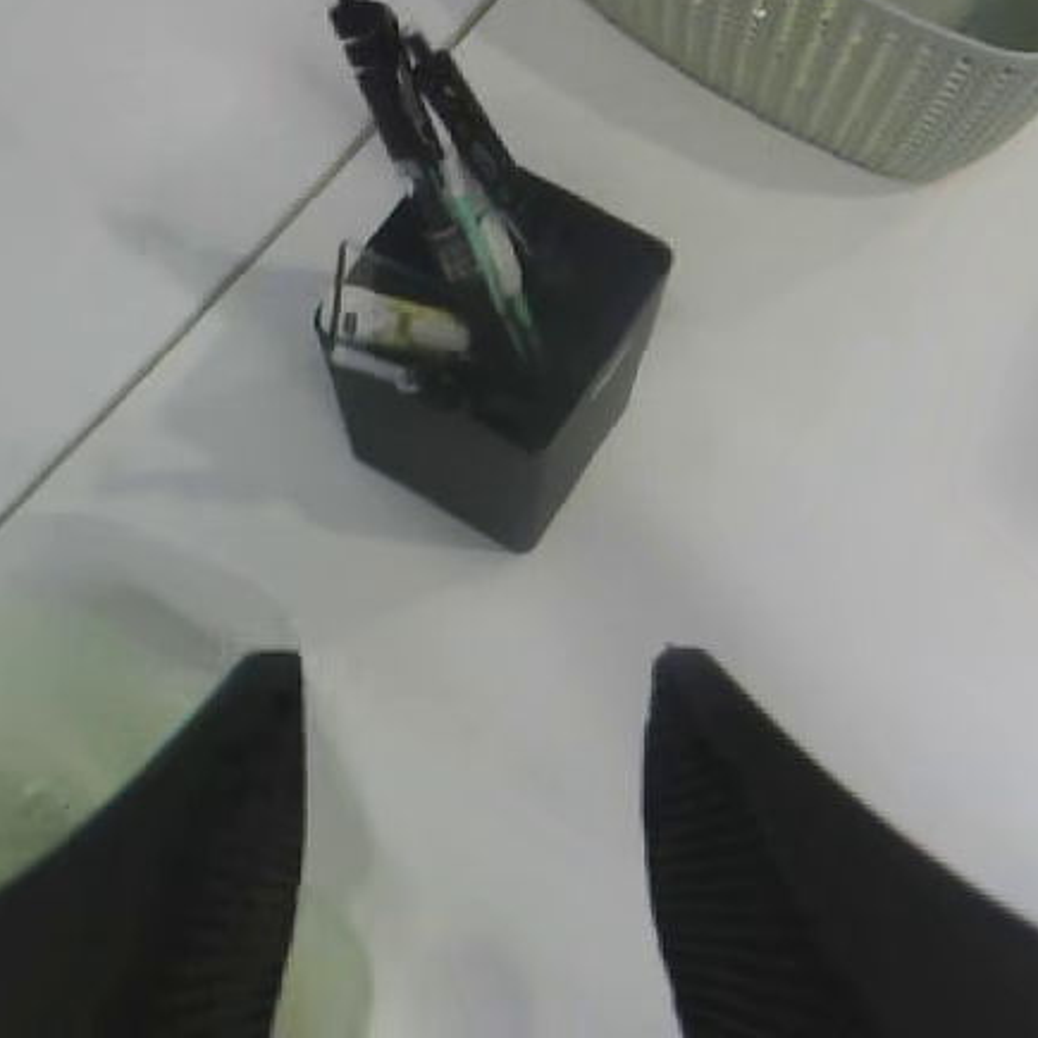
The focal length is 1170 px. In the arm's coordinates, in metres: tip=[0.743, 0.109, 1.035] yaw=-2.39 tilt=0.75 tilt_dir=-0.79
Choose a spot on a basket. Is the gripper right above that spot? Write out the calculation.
Basket: pixel (910, 94)
Where the gripper would land: (478, 843)
Offset right in the image ≈ 0.142 m
Offset up in the image ≈ 0.234 m
Image right, in the arm's axes = (cos(yaw), sin(yaw)) = (cos(-2.39), sin(-2.39)) = (-0.731, -0.683)
Image up, in the arm's axes = (-sin(yaw), cos(yaw)) = (0.683, -0.731)
Move = offset right × image right + offset up × image up = 0.142 × (-0.731, -0.683) + 0.234 × (0.683, -0.731) = (0.056, -0.268) m
Target = tip + move = (0.743, 0.109) + (0.056, -0.268) = (0.799, -0.159) m
Distance to move = √(0.056² + (-0.268)²) = 0.274 m
Lined up (within 0.02 m)? 0.274 ≥ 0.02, so no
